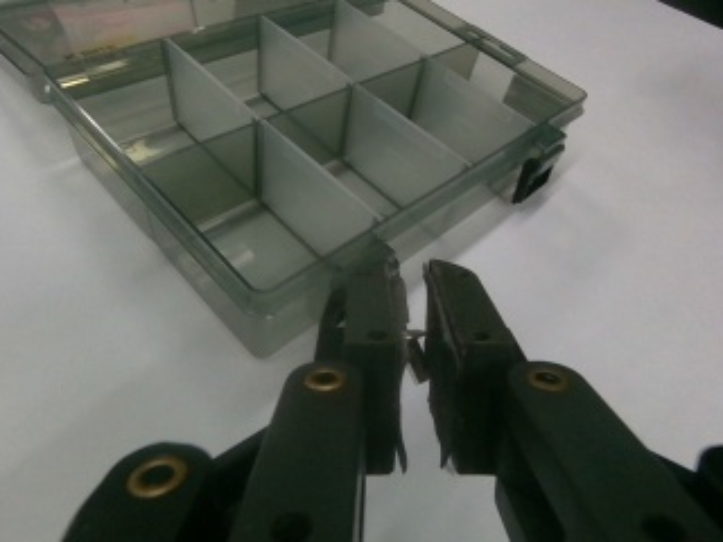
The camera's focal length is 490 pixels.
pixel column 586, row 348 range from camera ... 191 mm
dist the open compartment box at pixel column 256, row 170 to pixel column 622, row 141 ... 223 mm
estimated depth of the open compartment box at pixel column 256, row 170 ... 196 mm
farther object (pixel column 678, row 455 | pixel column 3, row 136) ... Pixel column 3, row 136
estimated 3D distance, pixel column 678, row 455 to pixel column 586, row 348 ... 46 mm
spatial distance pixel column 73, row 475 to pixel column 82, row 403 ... 21 mm
